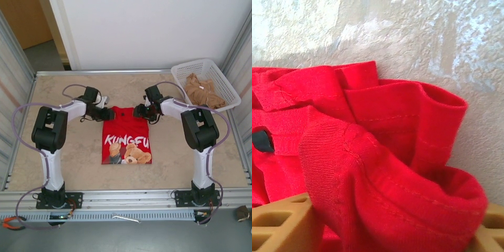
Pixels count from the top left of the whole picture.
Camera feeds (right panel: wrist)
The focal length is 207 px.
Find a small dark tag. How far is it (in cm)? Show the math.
Pixel: (261, 141)
Edges: (255, 132), (265, 151)
Apparent size = sqrt((265 - 255)^2 + (151 - 132)^2) = 21 px
Real size ≈ 1.3 cm
Distance = focal length * real size / apparent size = 207 * 1.3 / 21 = 12.8 cm
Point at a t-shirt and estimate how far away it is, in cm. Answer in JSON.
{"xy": [387, 120], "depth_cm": 9.1}
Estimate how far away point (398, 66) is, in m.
0.09
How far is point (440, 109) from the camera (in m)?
0.07
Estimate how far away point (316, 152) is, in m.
0.07
